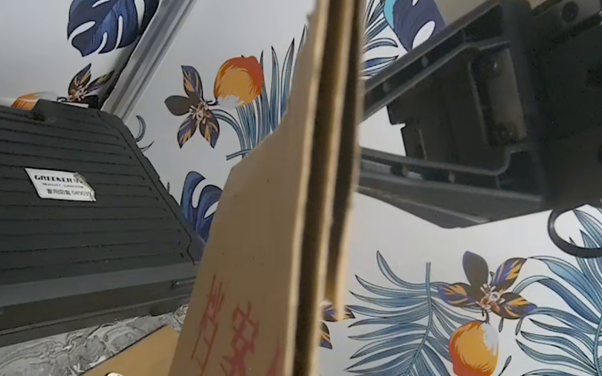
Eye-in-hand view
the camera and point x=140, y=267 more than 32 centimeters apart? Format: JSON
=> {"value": true}
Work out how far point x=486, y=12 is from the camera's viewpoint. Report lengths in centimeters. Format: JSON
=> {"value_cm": 18.0}
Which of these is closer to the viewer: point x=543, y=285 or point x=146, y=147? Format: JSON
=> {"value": "point x=543, y=285"}
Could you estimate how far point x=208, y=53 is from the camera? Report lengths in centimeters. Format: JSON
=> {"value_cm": 82.5}
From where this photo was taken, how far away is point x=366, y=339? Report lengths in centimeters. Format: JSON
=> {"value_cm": 78.9}
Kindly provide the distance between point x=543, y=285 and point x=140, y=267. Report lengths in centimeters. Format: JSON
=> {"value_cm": 53.1}
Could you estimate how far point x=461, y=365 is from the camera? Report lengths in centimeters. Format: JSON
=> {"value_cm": 73.9}
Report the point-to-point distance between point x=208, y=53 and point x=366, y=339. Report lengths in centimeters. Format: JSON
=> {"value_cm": 49.7}
